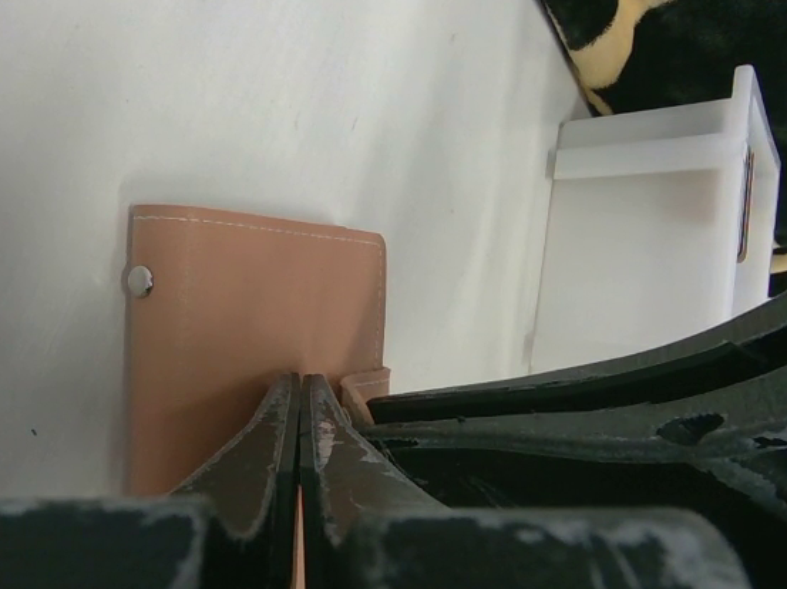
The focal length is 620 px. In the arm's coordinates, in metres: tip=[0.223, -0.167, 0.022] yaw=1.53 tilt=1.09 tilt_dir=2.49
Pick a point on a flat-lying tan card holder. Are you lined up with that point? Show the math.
Flat-lying tan card holder: at (262, 306)
Where the gripper would land if lowered vertically: (300, 388)
Error right in the picture ≈ -0.010 m
Error up in the picture ≈ 0.020 m
Picture right, in the arm's axes = (cos(yaw), sin(yaw)) = (cos(1.53), sin(1.53)) = (0.041, 0.999)
Picture up, in the arm's axes = (-sin(yaw), cos(yaw)) = (-0.999, 0.041)
Move = error right * picture right + error up * picture up = -0.010 * (0.041, 0.999) + 0.020 * (-0.999, 0.041) = (-0.020, -0.009) m
Target = tip + move = (0.223, -0.167) + (-0.020, -0.009) = (0.203, -0.176) m
Distance to move = sqrt((-0.020)^2 + (-0.009)^2) = 0.022 m
Lined up (within 0.02 m)? 0.022 >= 0.02, so no
